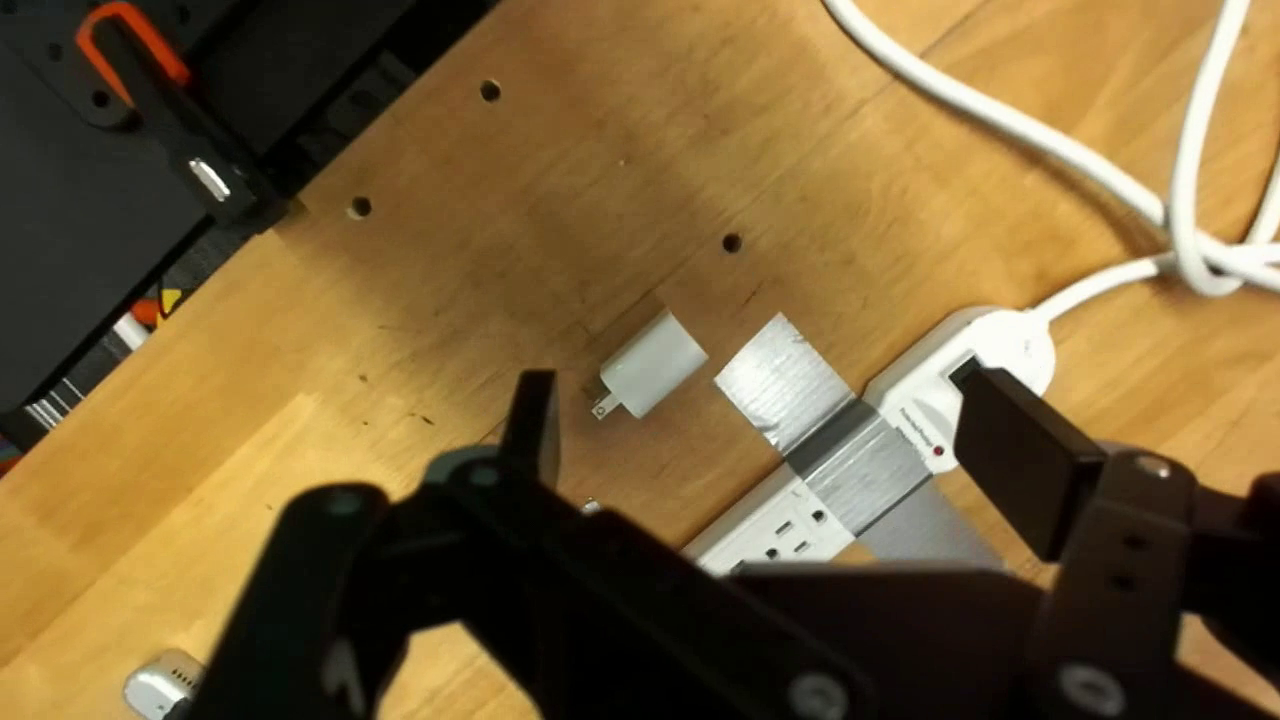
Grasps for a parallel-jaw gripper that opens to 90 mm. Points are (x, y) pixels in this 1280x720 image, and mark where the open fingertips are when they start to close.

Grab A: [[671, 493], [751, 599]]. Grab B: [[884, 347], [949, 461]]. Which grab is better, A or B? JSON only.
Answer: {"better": "B", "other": "off_balance"}

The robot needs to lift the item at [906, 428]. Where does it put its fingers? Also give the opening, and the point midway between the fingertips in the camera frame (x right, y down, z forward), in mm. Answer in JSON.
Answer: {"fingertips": [[862, 350], [952, 471]], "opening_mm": 78, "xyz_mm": [130, 24, 361]}

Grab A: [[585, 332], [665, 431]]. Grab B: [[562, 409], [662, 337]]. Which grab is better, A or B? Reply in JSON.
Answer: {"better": "A", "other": "finger_hits_object"}

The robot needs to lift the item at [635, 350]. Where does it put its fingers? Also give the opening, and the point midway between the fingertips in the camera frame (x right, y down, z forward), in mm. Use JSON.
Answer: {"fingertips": [[616, 320], [687, 396]], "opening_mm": 51, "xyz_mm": [4, -2, 353]}

